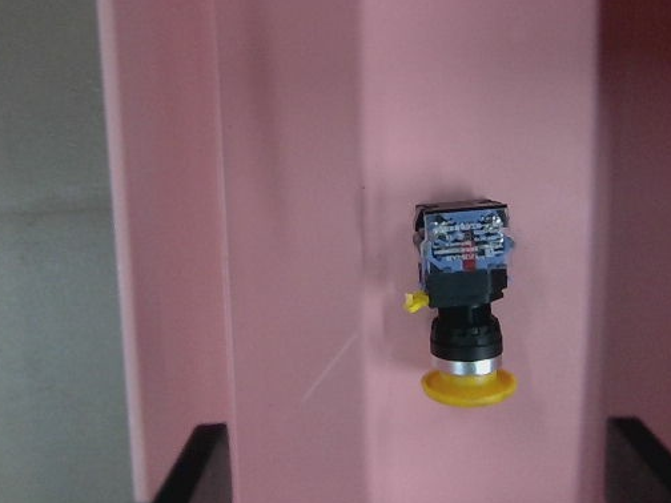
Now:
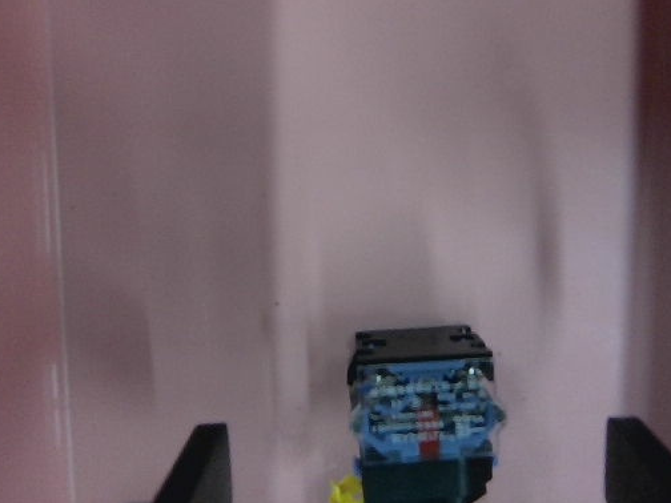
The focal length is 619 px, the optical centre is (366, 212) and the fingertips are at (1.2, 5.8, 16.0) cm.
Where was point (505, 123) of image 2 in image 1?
[511, 65]
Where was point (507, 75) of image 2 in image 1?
[513, 32]
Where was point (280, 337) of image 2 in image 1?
[365, 209]
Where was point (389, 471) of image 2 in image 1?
[444, 278]
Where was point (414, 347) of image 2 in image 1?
[457, 206]
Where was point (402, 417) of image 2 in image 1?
[452, 245]
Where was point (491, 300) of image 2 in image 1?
[503, 183]
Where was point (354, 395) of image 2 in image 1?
[421, 235]
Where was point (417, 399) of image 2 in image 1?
[462, 234]
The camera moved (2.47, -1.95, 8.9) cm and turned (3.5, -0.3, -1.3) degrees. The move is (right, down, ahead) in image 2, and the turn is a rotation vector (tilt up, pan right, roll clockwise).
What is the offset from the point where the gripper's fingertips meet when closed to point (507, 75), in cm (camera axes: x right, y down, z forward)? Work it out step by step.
In image 1: (513, 32)
Lens distortion: small
Without the rotation = (513, 32) rotated by (-3.5, 0.3, 1.3) degrees = (518, 75)
Shift in x = 518 - 507 = 11 px
Pixels from centre = 518 - 366 = 152 px
Depth = (focal length * move right - pixels from centre * move ahead) / shift = (619 * 2.47 - 152 * 8.9) / 11 = (1528.93 - 1352.8) / 11 = 176.13 / 11 = 16.0 cm
Right of the camera = (x - centre x) * depth / focal length = (507 - 366) * 16.0 / 619 = 3.6 cm
Down from the camera = (y - centre y) * depth / focal length = (75 - 212) * 16.0 / 619 = -3.5 cm
From the fingertips = (right, down, depth) - fingertips = (3.6, -3.5, 16.0) - (1.2, 5.8, 16.0) = (2.4, -9.3, 0.0) cm
Would closing now pinch that exact spot? no
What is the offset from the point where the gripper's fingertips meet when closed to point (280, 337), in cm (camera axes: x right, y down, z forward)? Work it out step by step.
In image 1: (365, 209)
Lens distortion: small
Without the rotation = (365, 209) rotated by (-3.5, 0.3, 1.3) degrees = (368, 247)
Shift in y = 247 - 337 = -90 px
Pixels from centre = 247 - 212 = 35 px
Depth = (focal length * move down - pixels from centre * move ahead) / shift = (619 * (-1.95) - 35 * 8.9) / (-90) = (-1207.05 - 311.5) / (-90) = -1518.55 / (-90) = 16.9 cm
Right of the camera = (x - centre x) * depth / focal length = (280 - 366) * 16.9 / 619 = -2.3 cm
Down from the camera = (y - centre y) * depth / focal length = (337 - 212) * 16.9 / 619 = 3.4 cm
From the fingertips = (right, down, depth) - fingertips = (-2.3, 3.4, 16.9) - (1.2, 5.8, 16.0) = (-3.5, -2.4, 0.9) cm
Would closing now pinch that exact spot? no
